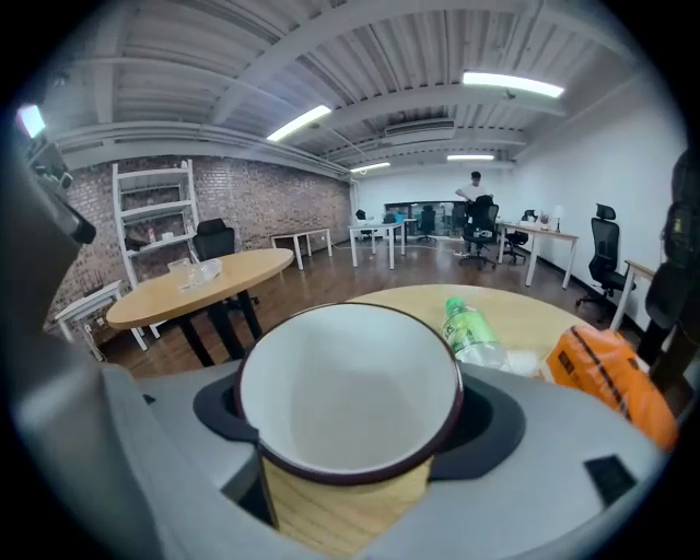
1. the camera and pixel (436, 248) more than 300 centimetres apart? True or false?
True.
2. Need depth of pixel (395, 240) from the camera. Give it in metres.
About 5.314 metres.
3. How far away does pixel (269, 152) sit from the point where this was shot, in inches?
About 114.4 inches.
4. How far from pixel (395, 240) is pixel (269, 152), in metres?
About 4.320 metres.
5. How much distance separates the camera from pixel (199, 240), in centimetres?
About 149.4 centimetres.
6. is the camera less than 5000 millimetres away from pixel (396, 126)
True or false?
True.
